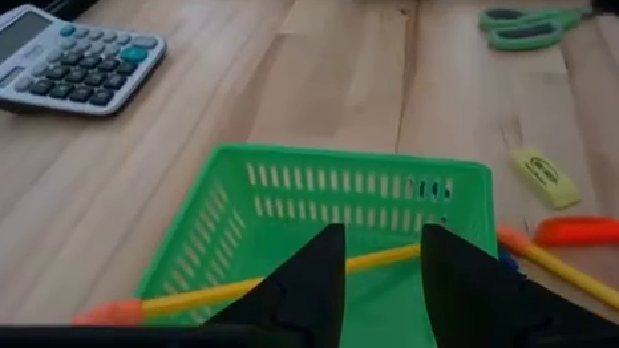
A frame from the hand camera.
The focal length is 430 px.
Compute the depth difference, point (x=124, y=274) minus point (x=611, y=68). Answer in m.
-0.08 metres

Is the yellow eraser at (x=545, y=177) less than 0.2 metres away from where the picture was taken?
no

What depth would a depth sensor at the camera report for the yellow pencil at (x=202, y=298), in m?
0.19 metres

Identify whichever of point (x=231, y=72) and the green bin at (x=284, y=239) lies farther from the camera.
point (x=231, y=72)

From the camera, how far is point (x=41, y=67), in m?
0.39 metres

